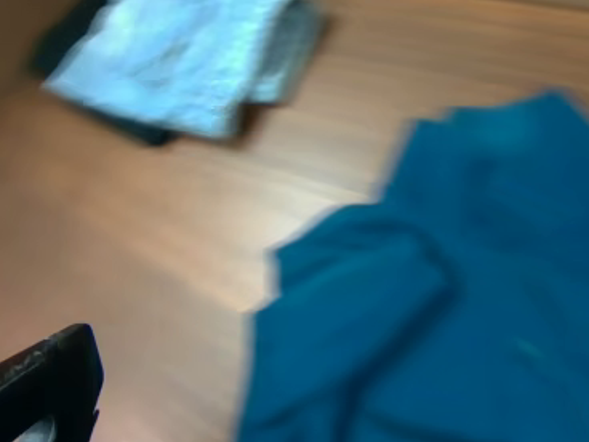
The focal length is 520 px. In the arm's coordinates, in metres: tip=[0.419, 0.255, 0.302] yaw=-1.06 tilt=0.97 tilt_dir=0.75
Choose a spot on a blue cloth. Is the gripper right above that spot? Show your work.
Blue cloth: at (544, 236)
Going straight down, the gripper lands at: (505, 420)
Gap right in the picture ≈ 0.044 m
Gap up in the picture ≈ 0.124 m
Picture right, in the arm's axes = (cos(yaw), sin(yaw)) = (cos(-1.06), sin(-1.06)) = (0.489, -0.872)
Picture up, in the arm's axes = (-sin(yaw), cos(yaw)) = (0.872, 0.489)
Move = gap right * picture right + gap up * picture up = 0.044 * (0.489, -0.872) + 0.124 * (0.872, 0.489) = (0.130, 0.022) m
Goal = tip + move = (0.419, 0.255) + (0.130, 0.022) = (0.549, 0.277) m
Distance to move = sqrt(0.130^2 + 0.022^2) = 0.132 m
Lined up (within 0.02 m)? 0.132 >= 0.02, so no
